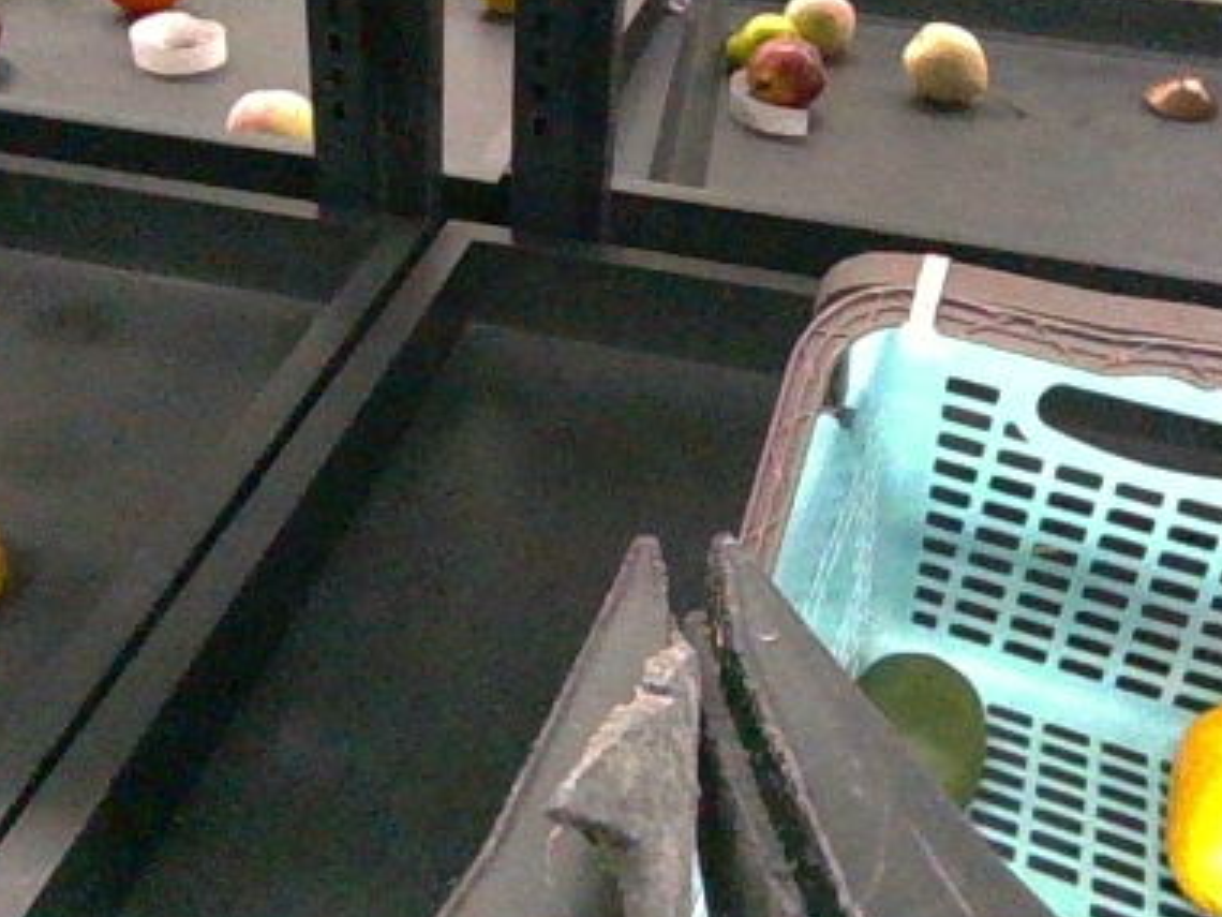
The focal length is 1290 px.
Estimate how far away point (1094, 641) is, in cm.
62.3
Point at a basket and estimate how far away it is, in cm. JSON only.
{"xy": [1059, 548], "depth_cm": 61.0}
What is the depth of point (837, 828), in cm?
7.0
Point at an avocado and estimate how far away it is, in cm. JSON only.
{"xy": [930, 719], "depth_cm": 56.2}
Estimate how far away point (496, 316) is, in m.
0.937
